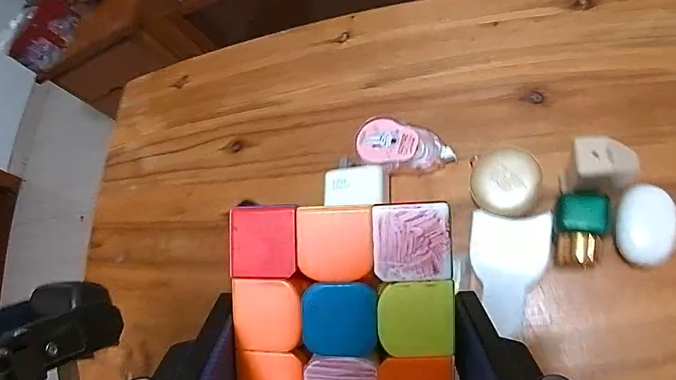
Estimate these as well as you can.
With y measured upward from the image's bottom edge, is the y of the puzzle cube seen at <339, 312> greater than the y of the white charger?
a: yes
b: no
b
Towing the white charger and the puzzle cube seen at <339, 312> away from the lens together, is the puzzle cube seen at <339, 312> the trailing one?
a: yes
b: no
a
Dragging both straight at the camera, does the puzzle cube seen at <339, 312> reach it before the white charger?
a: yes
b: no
a
